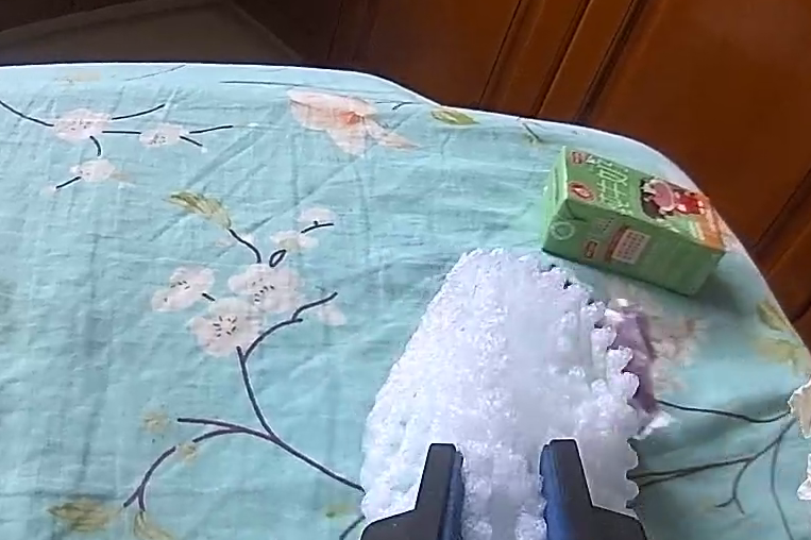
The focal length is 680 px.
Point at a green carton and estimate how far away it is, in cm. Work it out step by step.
Pixel: (612, 217)
Opposite edges: (546, 194), (721, 257)
Size in pixels = sqrt((721 - 546)**2 + (257 - 194)**2) = 186 px
Actual size ~ 9.1 cm
Distance = focal length * actual size / size in pixels = 680 * 9.1 / 186 = 33.3 cm
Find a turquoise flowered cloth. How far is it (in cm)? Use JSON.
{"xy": [46, 356], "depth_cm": 18.9}
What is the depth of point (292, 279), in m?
0.26
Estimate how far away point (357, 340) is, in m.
0.24
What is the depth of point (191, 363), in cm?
21.2
